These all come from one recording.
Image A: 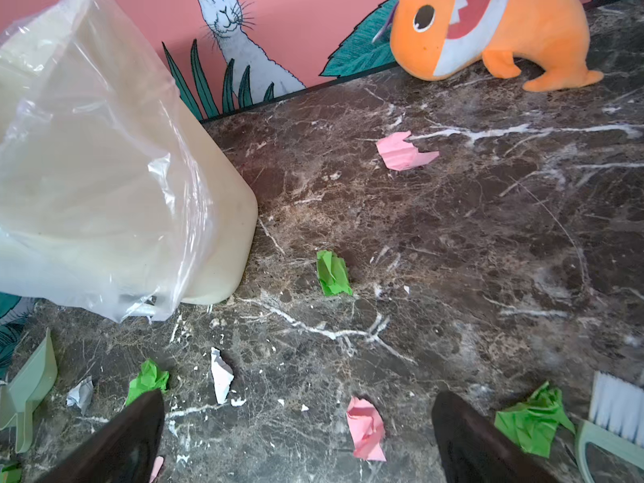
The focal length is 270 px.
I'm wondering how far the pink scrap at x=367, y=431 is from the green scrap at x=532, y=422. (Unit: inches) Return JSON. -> {"result_in": 5.2}
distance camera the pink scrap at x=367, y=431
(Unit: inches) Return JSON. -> {"result_in": 10.2}
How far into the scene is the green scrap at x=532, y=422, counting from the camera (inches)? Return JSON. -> {"result_in": 8.9}
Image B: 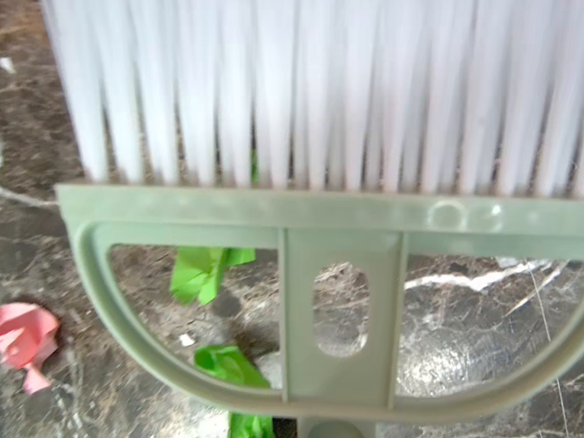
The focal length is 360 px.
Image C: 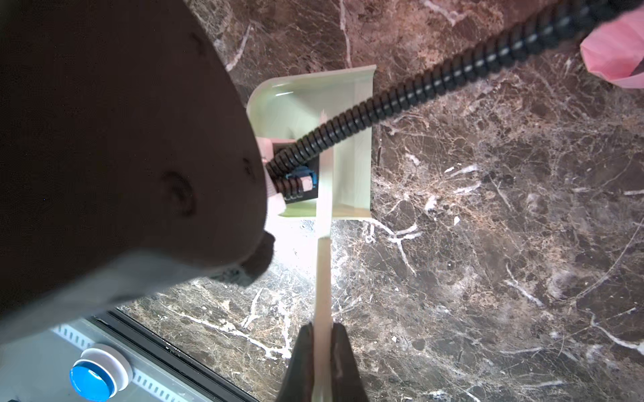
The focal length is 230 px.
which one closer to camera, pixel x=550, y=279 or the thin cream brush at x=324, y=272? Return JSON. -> {"result": "thin cream brush at x=324, y=272"}
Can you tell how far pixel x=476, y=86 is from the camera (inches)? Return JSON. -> {"result_in": 7.6}
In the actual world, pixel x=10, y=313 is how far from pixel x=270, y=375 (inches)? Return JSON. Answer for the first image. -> {"result_in": 25.8}
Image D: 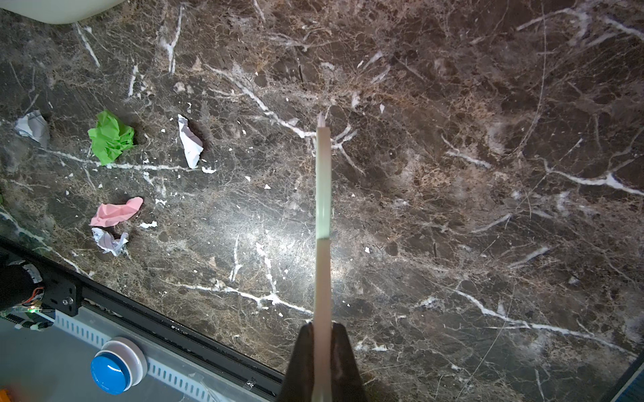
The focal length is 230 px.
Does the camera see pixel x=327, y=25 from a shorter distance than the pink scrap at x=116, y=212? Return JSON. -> {"result": true}
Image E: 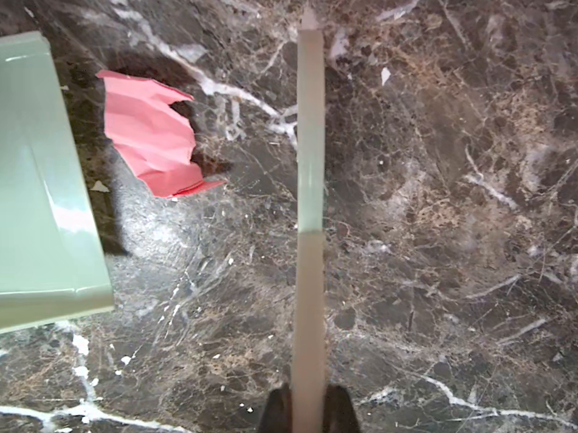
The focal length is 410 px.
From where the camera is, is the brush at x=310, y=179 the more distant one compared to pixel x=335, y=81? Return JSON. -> {"result": false}
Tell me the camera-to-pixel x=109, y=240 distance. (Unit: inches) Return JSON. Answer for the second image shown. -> {"result_in": 3.1}
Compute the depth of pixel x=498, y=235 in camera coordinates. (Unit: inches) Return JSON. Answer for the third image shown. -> {"result_in": 8.9}
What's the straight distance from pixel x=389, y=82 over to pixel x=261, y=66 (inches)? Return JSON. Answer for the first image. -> {"result_in": 9.0}
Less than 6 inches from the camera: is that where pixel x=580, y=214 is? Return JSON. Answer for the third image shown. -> {"result": false}
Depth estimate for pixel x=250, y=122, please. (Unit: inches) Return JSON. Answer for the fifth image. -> {"result_in": 8.6}
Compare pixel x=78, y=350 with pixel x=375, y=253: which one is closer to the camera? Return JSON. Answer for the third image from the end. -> {"result": "pixel x=375, y=253"}
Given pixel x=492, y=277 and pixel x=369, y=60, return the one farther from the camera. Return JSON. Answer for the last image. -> {"result": "pixel x=492, y=277"}
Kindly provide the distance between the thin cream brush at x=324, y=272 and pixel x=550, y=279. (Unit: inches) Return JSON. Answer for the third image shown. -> {"result_in": 10.8}
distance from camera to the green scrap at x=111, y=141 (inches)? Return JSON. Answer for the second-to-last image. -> {"result_in": 12.0}
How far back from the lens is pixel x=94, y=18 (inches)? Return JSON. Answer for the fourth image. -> {"result_in": 11.5}
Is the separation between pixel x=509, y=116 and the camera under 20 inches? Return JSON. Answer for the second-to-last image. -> {"result": true}
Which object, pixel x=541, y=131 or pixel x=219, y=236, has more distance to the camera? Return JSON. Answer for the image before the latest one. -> {"result": "pixel x=219, y=236"}
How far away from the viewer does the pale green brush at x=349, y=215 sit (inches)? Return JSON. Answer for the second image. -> {"result_in": 2.6}
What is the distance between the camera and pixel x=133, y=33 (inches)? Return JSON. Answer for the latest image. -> {"result_in": 7.5}
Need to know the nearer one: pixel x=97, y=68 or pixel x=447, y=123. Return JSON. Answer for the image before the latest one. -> {"result": "pixel x=447, y=123"}
